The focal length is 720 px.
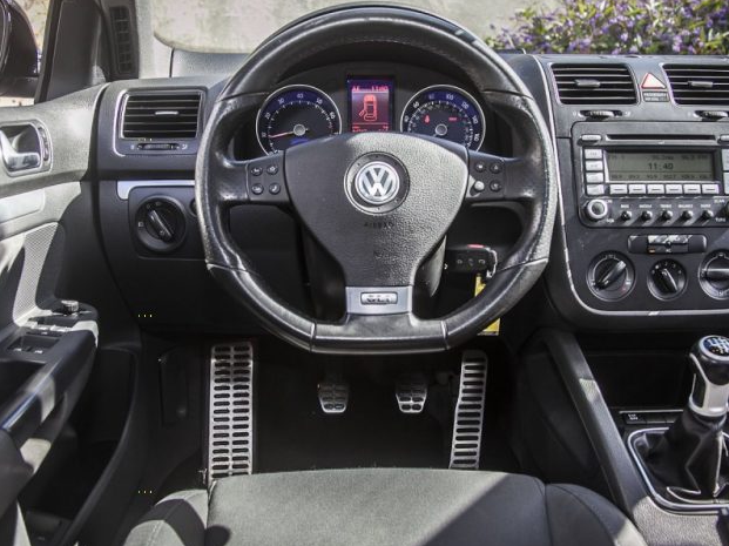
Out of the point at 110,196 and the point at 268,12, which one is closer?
the point at 110,196

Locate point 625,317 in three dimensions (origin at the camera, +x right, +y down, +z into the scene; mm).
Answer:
(676, 115, 1853)

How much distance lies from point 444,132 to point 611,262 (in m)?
0.55

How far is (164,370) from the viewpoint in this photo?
239cm

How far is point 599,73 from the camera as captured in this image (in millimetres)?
1865

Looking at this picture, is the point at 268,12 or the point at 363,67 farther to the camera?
the point at 268,12

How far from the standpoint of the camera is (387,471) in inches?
65.0

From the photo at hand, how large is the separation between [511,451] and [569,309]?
69 cm

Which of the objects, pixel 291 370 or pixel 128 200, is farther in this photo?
pixel 291 370

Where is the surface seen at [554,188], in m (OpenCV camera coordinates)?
(0.43, -0.19, 1.59)

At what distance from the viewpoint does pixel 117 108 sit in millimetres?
2039

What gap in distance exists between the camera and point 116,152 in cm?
202

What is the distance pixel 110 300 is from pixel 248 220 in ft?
1.77

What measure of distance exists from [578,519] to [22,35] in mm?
1984

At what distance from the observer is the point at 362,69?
6.08ft

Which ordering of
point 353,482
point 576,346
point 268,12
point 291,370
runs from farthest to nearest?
point 268,12, point 291,370, point 576,346, point 353,482

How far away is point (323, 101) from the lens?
72.4 inches

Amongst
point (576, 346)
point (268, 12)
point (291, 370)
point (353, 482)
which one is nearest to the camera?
point (353, 482)

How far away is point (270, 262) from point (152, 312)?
1.48 ft

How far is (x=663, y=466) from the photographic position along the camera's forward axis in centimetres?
171

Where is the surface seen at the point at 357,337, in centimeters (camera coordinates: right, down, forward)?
(-2, 14, 160)

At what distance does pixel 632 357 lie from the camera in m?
2.04

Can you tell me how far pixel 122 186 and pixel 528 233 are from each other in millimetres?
1165
